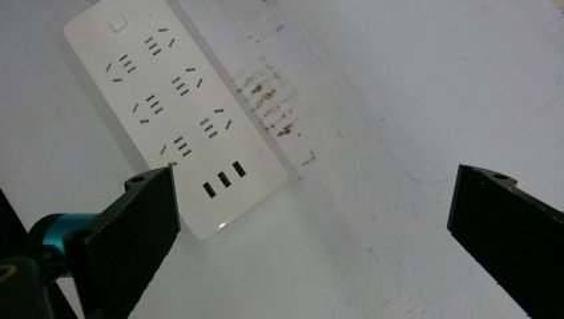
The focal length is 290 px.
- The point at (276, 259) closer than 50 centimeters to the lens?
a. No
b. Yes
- b
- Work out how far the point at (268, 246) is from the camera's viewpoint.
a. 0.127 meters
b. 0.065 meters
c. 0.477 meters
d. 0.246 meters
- d
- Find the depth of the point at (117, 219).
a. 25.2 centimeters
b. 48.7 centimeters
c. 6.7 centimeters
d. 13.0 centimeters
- c
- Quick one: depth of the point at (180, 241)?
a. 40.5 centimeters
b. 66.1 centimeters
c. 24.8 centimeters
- c
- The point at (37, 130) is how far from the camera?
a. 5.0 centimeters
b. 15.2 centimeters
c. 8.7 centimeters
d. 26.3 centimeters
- d
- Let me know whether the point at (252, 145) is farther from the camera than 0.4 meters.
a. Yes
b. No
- b
